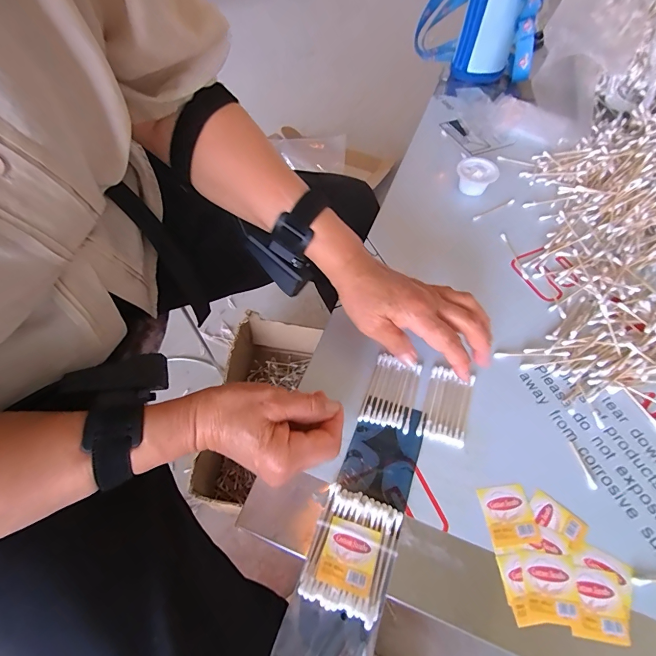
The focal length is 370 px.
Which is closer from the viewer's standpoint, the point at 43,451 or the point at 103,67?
the point at 103,67

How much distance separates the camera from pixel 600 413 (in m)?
0.345

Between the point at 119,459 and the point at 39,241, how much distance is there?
141 millimetres

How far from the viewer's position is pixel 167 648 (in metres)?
0.229

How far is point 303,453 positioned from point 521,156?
0.561 meters

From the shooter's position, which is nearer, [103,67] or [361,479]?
[103,67]

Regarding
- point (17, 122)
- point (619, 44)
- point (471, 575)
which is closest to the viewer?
point (17, 122)

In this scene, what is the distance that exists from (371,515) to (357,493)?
20mm

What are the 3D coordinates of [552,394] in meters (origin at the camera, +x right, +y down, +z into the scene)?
(0.218, 0.065, 0.358)

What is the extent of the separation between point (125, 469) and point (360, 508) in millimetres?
176

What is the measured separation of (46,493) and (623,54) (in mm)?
821

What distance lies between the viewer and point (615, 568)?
0.922 feet

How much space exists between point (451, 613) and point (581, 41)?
70.0 centimetres

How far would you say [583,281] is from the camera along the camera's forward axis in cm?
42.2

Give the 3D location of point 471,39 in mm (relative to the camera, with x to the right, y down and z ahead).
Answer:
(245, -492, 628)

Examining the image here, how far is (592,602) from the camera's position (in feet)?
0.885

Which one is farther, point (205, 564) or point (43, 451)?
point (205, 564)

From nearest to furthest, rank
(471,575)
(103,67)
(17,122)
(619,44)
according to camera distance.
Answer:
(17,122), (103,67), (471,575), (619,44)

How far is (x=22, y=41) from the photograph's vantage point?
0.569 ft

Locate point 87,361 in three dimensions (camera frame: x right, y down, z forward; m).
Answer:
(-0.195, 0.027, 0.300)

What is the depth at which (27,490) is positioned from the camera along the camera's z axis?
0.730 ft

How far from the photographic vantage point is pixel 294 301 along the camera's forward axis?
97.1 centimetres

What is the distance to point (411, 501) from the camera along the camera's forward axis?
1.007ft
